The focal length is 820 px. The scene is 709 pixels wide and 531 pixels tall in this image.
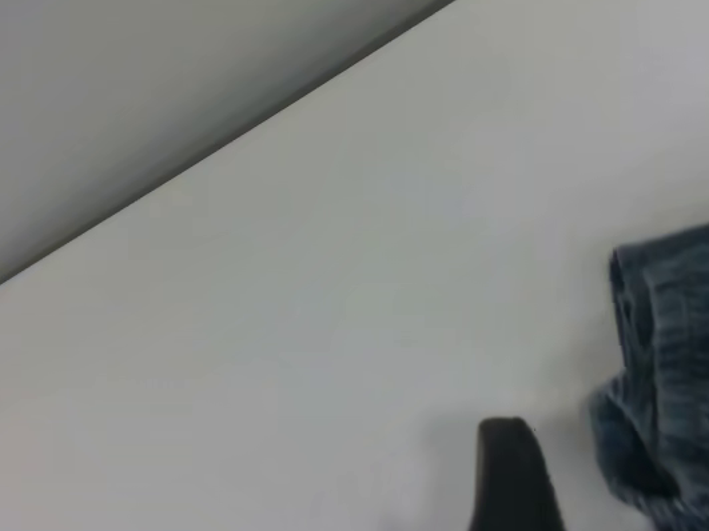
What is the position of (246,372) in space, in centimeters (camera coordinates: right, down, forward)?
(-6.8, 6.7, 51.2)

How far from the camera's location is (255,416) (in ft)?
1.635

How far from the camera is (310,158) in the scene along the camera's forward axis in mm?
557

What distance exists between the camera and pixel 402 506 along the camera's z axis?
1.478 ft

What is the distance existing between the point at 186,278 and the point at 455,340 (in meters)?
0.192

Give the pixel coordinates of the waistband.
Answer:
(704, 390)

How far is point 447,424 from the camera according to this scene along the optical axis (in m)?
0.459

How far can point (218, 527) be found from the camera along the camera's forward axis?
0.478m

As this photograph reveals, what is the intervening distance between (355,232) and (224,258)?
0.092 m

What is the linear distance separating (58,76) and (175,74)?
79mm

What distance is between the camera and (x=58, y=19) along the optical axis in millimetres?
483

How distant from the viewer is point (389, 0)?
0.609 metres

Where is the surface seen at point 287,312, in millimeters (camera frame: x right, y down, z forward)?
(-42, 30, 518)

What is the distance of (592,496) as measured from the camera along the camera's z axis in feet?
1.384

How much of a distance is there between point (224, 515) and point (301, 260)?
0.164m
